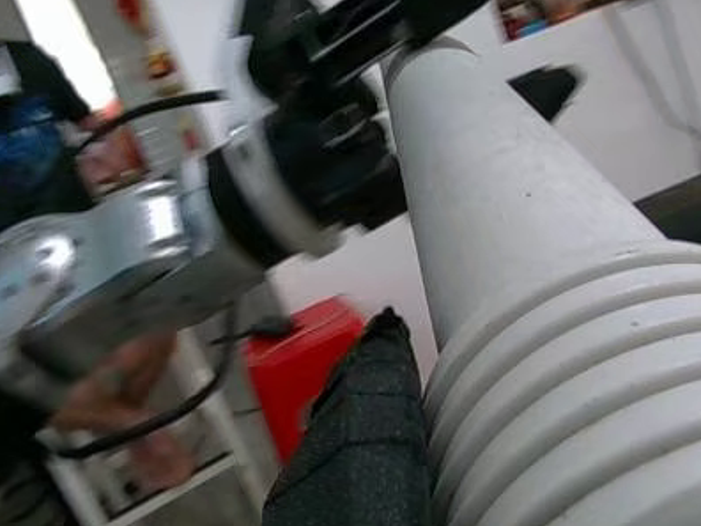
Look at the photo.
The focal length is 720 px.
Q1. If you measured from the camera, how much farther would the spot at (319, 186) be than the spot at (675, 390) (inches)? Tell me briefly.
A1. Roughly 7.0 inches farther from the camera.

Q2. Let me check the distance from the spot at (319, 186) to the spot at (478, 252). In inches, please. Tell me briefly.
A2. About 5.7 inches.

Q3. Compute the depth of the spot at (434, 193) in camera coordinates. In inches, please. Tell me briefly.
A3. Roughly 5.2 inches from the viewpoint.

